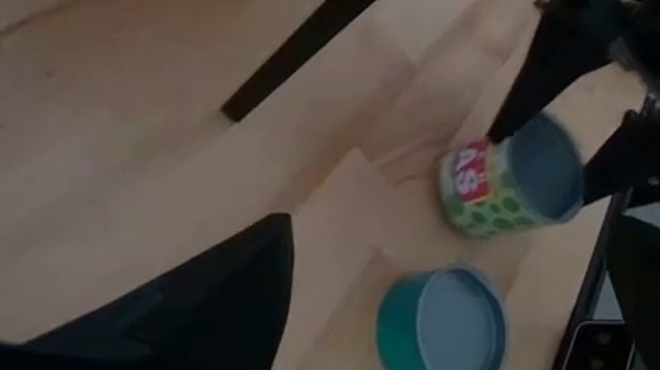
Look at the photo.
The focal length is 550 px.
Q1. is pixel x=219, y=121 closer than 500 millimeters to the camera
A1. Yes.

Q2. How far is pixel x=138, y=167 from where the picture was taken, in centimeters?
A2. 24.6 centimeters.

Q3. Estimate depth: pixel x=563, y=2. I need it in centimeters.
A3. 24.3 centimeters.

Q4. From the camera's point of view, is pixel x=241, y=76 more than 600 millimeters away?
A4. No.

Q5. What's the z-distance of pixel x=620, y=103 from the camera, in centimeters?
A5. 48.5 centimeters.

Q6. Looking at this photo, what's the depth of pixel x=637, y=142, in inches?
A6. 11.6 inches.

